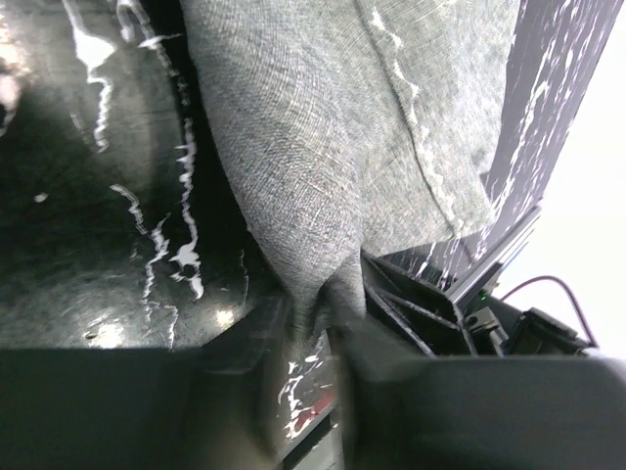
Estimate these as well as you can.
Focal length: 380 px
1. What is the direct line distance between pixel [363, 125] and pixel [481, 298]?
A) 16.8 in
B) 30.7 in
A) 16.8 in
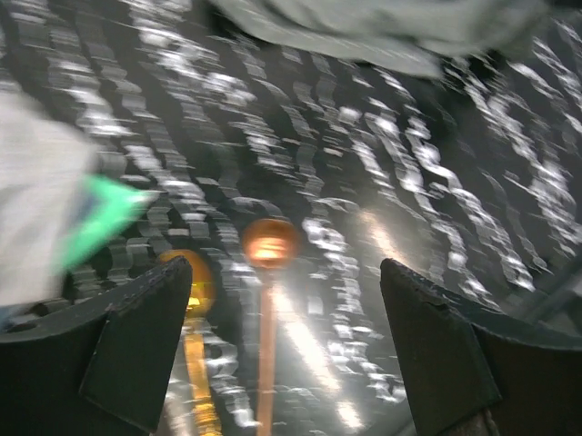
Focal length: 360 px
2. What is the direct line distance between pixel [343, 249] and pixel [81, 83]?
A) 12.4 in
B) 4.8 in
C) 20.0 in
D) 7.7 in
A) 12.4 in
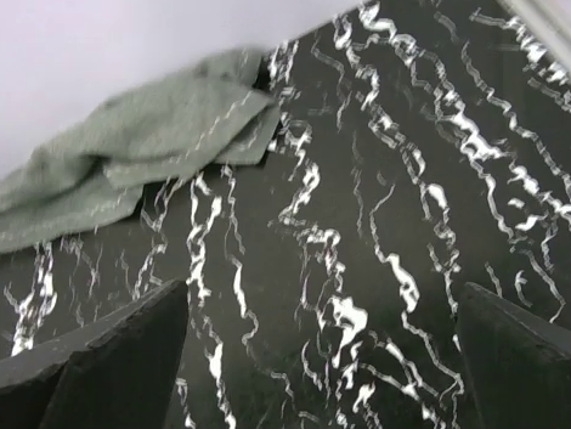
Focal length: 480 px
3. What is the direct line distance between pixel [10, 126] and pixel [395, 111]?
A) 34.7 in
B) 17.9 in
B) 17.9 in
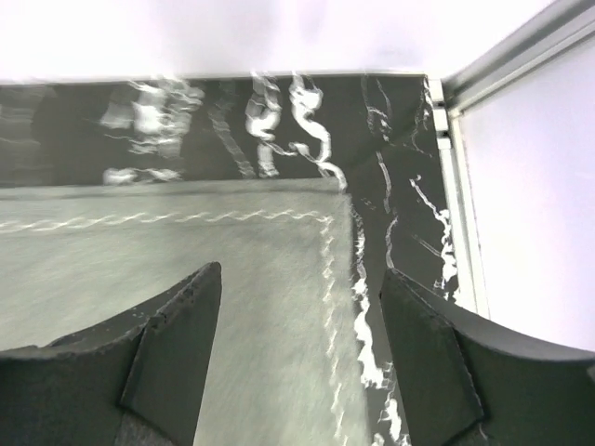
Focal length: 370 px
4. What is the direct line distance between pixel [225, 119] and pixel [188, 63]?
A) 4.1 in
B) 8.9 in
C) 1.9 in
C) 1.9 in
